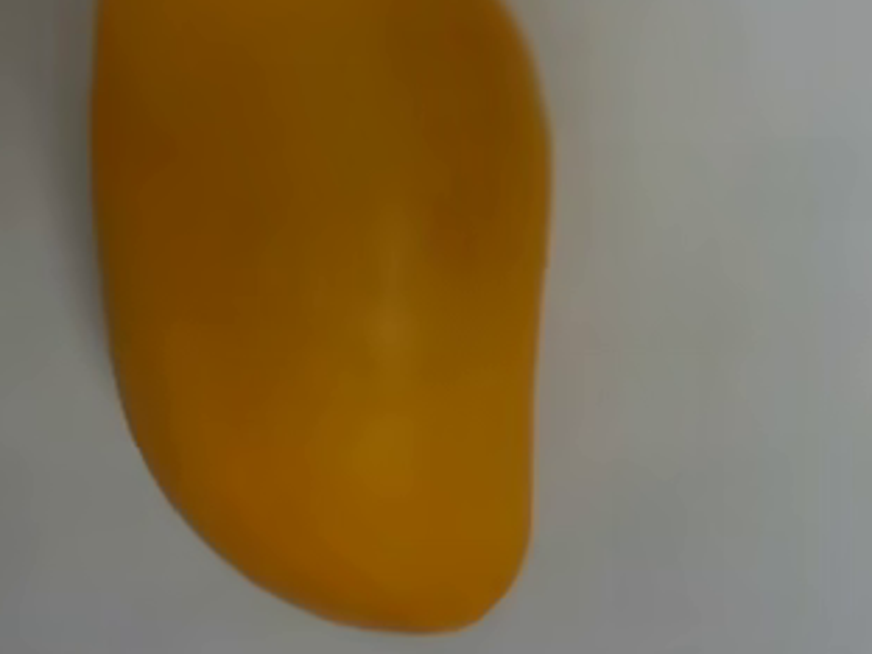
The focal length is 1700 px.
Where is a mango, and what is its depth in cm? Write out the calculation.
Position in the image: (320, 211)
Endpoints: (92, 210), (547, 226)
Size in the image = √((547 − 92)² + (226 − 210)²) = 455 px
True size ≈ 6.8 cm
Distance = focal length × true size ÷ size in the image = 1700 × 6.8 ÷ 455 = 25.4 cm
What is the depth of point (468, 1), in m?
0.257
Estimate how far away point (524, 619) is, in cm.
28.8
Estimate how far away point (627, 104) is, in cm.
27.9
